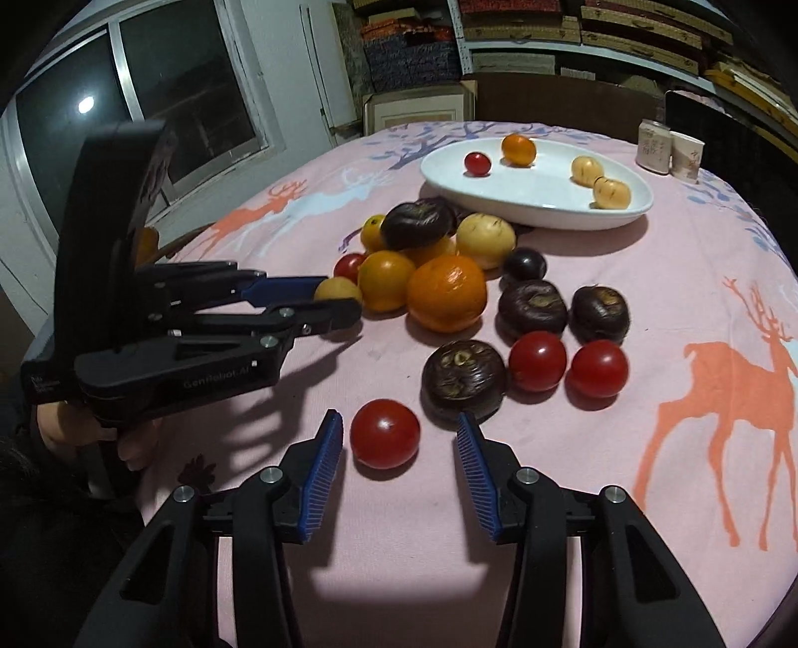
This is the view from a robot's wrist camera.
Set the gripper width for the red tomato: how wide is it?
3 cm

